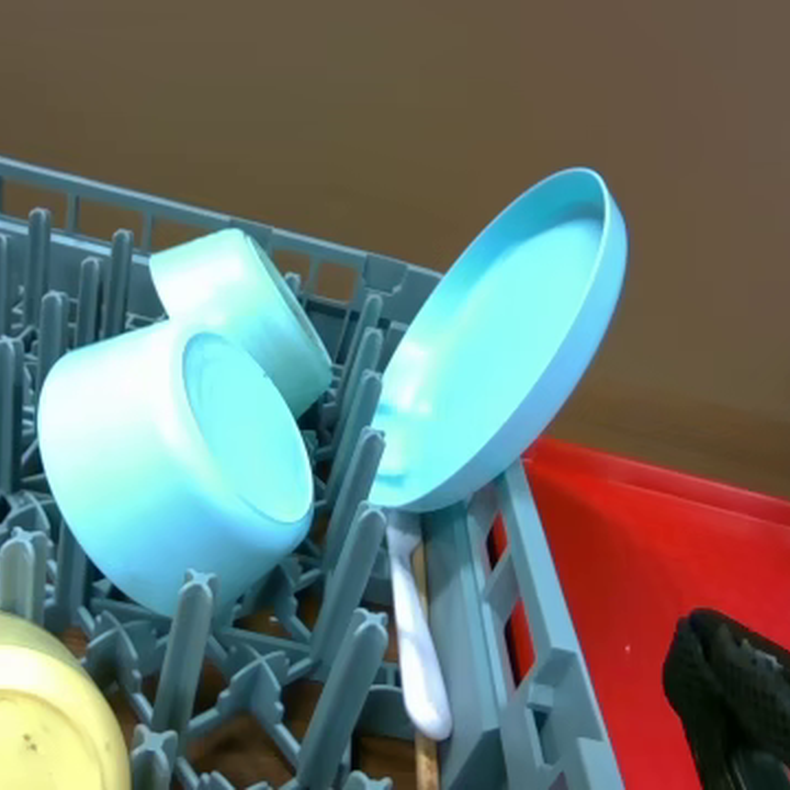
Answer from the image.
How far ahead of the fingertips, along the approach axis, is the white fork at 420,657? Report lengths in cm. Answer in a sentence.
The gripper's remaining advance to be level with the white fork at 420,657 is 13.0 cm.
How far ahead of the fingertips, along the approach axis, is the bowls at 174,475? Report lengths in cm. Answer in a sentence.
The gripper's remaining advance to be level with the bowls at 174,475 is 12.4 cm.
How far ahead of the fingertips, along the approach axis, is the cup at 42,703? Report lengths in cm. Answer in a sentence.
The gripper's remaining advance to be level with the cup at 42,703 is 2.5 cm.
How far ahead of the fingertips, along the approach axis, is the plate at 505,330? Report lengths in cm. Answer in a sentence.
The gripper's remaining advance to be level with the plate at 505,330 is 27.8 cm.
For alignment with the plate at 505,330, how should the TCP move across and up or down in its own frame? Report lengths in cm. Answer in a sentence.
It's 9.2 cm right and 6.0 cm down in the gripper's frame.
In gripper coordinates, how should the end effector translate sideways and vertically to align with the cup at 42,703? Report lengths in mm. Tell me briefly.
Move the gripper 54 mm left and 40 mm down.
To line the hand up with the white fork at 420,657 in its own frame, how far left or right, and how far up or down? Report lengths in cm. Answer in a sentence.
It's 3.6 cm right and 13.7 cm down in the gripper's frame.
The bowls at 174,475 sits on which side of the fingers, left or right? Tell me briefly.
The bowls at 174,475 is positioned to the gripper's left.
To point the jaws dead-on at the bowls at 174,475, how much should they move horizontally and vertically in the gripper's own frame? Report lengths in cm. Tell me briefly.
Move the gripper 4.9 cm left and 5.2 cm down.
